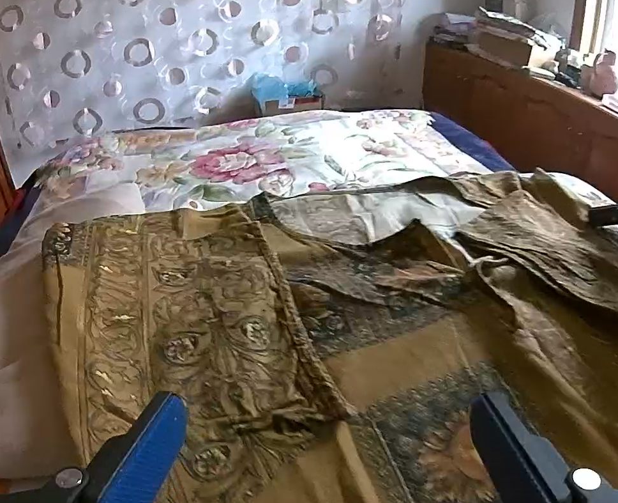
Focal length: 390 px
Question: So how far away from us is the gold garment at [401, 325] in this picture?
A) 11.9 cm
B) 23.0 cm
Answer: B)

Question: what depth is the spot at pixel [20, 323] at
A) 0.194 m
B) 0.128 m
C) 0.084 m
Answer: A)

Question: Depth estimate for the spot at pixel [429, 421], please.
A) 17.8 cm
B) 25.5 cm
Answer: A)

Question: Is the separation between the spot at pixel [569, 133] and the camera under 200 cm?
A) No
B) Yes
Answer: B)

